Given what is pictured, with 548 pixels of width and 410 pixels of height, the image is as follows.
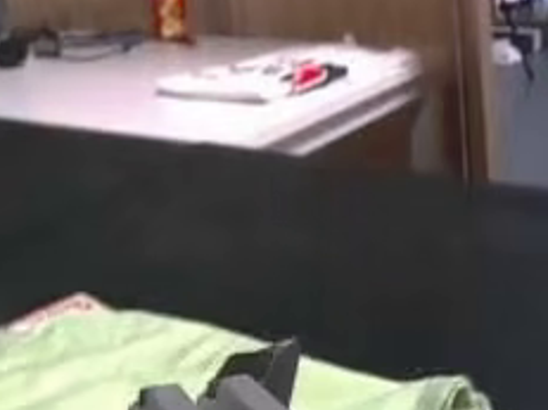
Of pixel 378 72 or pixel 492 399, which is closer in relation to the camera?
pixel 492 399

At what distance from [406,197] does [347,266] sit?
0.126 metres

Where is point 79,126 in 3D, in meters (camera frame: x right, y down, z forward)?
(-0.232, -0.097, 1.006)

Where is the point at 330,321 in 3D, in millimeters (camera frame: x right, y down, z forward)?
(36, 69, 471)

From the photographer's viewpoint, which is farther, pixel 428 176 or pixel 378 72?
pixel 378 72

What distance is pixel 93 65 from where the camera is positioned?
4.523ft

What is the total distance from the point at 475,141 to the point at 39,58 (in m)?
0.825

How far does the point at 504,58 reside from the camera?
4752 millimetres

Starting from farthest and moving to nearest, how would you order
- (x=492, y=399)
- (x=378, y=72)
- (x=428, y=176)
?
(x=378, y=72), (x=428, y=176), (x=492, y=399)

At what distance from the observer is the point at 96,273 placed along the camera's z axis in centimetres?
57.7

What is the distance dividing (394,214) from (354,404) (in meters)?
0.292

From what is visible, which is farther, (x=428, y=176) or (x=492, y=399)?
(x=428, y=176)

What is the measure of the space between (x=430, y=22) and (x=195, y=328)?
4.114ft

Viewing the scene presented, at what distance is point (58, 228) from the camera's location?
0.664m

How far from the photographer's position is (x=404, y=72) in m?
1.149

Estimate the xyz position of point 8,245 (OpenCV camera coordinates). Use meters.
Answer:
(-0.199, 0.030, 0.643)

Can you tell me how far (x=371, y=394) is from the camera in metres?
0.337

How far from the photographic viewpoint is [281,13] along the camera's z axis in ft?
5.390

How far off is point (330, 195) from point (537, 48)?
4902 mm

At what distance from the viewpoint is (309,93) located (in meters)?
1.028

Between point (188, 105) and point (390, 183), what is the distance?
0.438 metres

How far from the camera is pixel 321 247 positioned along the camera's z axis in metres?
0.571

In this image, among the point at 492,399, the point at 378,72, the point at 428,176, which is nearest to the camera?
the point at 492,399
